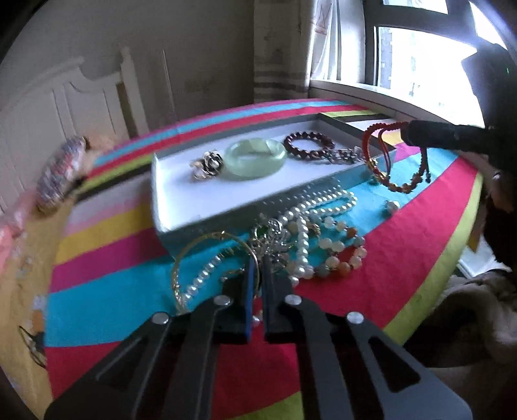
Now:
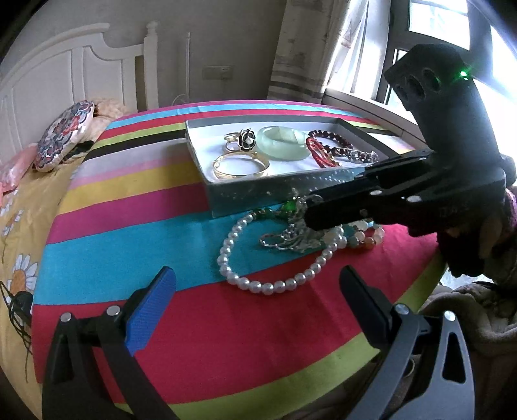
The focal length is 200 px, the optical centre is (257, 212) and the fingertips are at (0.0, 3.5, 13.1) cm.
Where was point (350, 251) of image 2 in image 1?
[319, 280]
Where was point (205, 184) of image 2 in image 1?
[157, 233]
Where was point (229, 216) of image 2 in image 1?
[192, 258]
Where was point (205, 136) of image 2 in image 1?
[174, 165]
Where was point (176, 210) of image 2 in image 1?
[146, 254]
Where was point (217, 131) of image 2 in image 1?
[187, 156]
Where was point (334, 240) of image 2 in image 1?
[294, 273]
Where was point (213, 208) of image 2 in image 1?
[172, 253]
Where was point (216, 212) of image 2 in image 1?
[176, 256]
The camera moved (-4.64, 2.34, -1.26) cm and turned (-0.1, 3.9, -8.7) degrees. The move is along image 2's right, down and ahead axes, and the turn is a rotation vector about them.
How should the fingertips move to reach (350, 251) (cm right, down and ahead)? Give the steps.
Same point in image 1: (319, 280)
Lens distortion: too large to triangulate
Depth ≈ 14.5 cm
Right of the camera ≈ 7.4 cm
Down from the camera ≈ 3.1 cm
From the fingertips = (right, down, depth) − fingertips = (7.4, 3.1, 14.5) − (0.0, 3.5, 13.1) = (7.4, -0.4, 1.4) cm
Between the fingers? no
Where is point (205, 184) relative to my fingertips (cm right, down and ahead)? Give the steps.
Same point in image 1: (157, 233)
Lens distortion: too large to triangulate
Depth ≈ 13.7 cm
Right of the camera = (x − centre x) × depth / focal length = (205 − 257) × 13.7 / 200 = -3.6 cm
Down from the camera = (y − centre y) × depth / focal length = (184 − 212) × 13.7 / 200 = -1.9 cm
From the fingertips = (right, down, depth) − fingertips = (-3.6, -1.9, 13.7) − (0.0, 3.5, 13.1) = (-3.6, -5.4, 0.6) cm
Between the fingers? no
